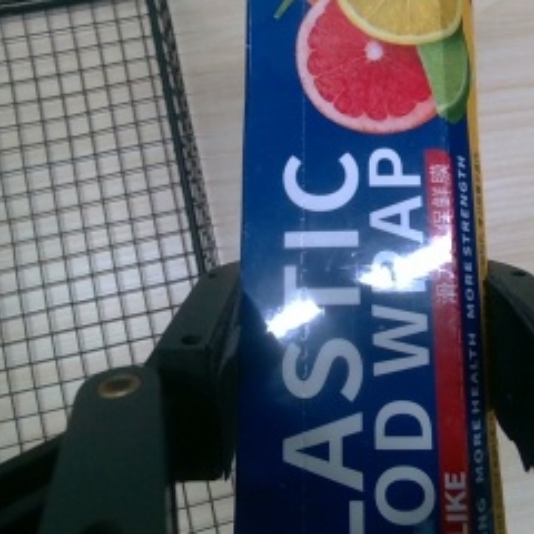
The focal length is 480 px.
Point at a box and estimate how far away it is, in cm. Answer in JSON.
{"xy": [366, 446], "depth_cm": 8.3}
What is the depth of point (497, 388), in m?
0.088
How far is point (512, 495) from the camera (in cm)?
26.1
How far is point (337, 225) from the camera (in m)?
0.092
